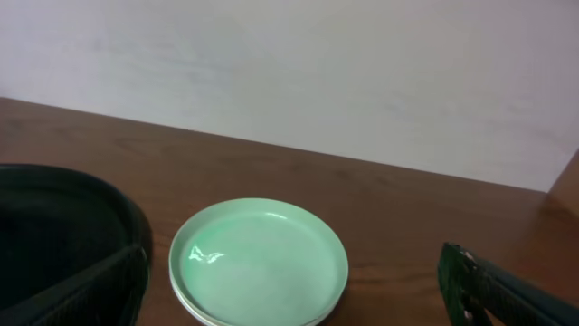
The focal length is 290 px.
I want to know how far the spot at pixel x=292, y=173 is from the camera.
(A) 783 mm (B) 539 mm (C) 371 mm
B
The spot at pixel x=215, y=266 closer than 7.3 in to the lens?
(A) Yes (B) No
B
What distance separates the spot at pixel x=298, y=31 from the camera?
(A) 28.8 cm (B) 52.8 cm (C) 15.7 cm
B
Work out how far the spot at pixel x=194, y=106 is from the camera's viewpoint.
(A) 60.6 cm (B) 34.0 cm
A
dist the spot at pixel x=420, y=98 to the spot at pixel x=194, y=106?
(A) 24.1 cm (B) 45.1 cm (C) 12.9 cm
B
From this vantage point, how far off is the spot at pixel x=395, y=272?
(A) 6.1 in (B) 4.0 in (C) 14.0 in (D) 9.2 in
C
